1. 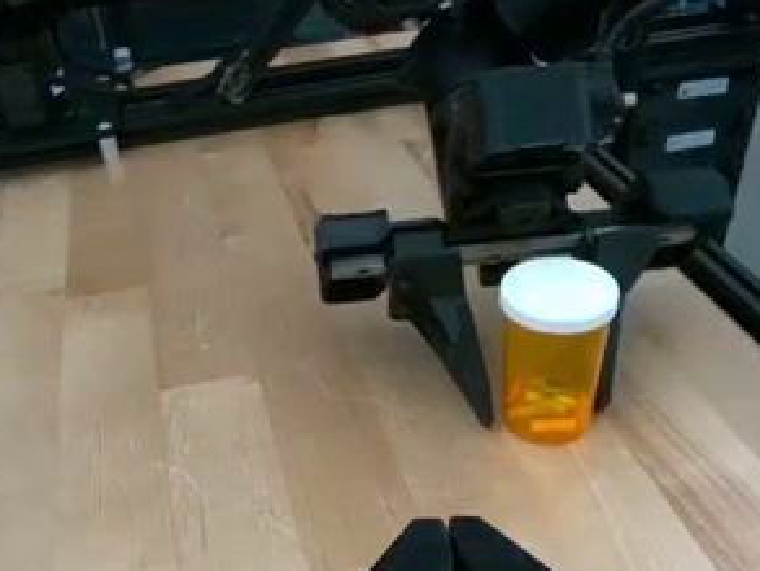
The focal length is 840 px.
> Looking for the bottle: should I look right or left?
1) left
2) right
2
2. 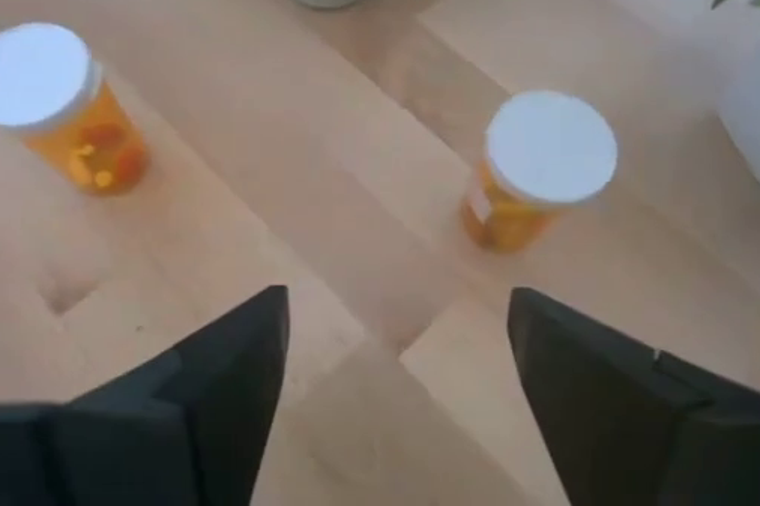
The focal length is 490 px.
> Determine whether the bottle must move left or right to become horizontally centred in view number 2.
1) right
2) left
1
